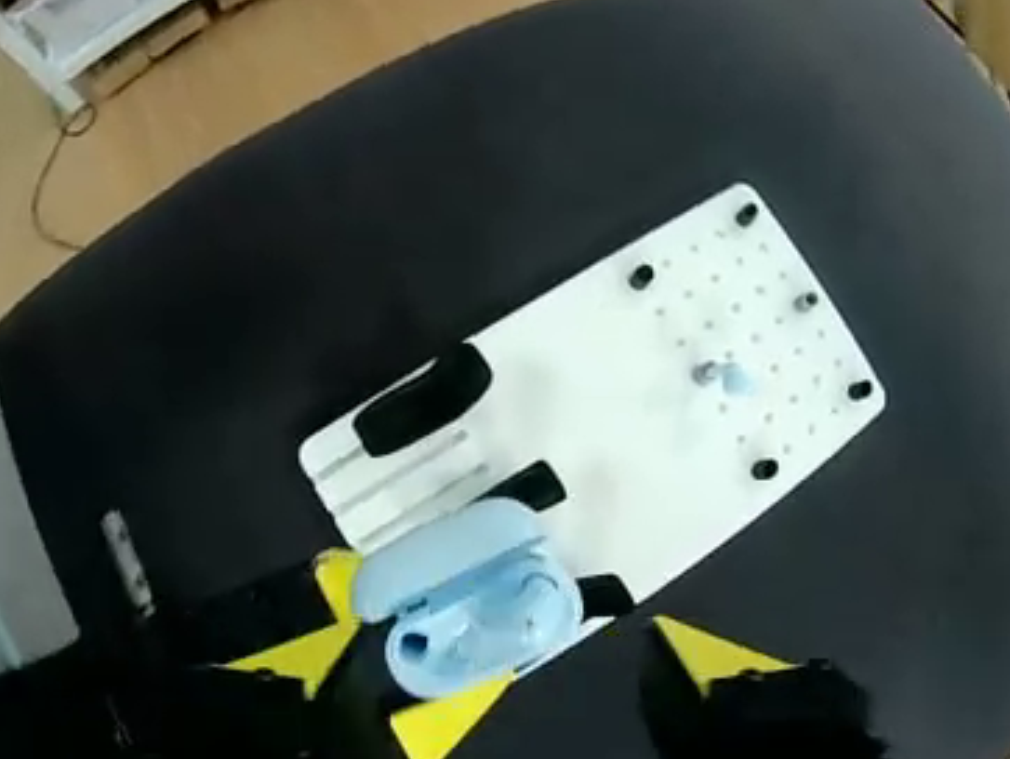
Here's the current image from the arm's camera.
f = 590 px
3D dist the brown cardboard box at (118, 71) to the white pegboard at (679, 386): 1620 mm
